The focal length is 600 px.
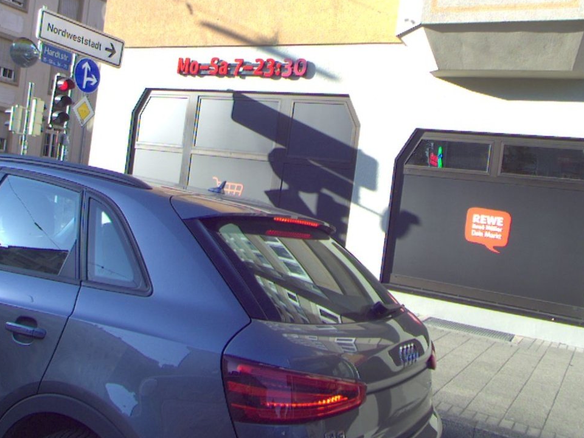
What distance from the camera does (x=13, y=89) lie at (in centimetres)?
2862

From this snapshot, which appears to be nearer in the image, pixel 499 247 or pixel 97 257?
pixel 97 257

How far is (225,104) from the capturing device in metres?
11.1

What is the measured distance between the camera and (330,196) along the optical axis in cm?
1014

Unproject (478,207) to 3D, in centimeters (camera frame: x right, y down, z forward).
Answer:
(275, -17, 907)

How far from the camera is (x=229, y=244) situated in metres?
2.31

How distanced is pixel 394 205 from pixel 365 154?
3.00ft

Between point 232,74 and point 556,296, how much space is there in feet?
21.0

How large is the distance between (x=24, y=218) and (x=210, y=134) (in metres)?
8.62

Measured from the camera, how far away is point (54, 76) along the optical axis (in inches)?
1213

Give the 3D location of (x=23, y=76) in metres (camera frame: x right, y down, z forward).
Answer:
(-13.33, -6.78, 29.05)

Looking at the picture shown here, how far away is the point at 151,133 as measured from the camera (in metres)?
11.9

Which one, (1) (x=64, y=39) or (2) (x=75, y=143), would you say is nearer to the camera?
(1) (x=64, y=39)

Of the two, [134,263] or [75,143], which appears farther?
[75,143]

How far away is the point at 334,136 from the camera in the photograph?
33.2 feet

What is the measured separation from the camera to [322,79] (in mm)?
10184

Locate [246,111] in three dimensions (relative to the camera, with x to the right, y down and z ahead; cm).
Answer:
(-85, -190, 1093)

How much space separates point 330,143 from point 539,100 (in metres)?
3.25

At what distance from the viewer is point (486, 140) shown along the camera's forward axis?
902cm

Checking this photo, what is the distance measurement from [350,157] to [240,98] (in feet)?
8.00

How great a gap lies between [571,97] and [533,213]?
5.36 feet

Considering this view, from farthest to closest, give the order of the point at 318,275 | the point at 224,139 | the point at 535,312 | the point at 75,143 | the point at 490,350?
the point at 75,143, the point at 224,139, the point at 535,312, the point at 490,350, the point at 318,275

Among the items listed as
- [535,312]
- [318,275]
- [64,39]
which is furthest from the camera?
[64,39]
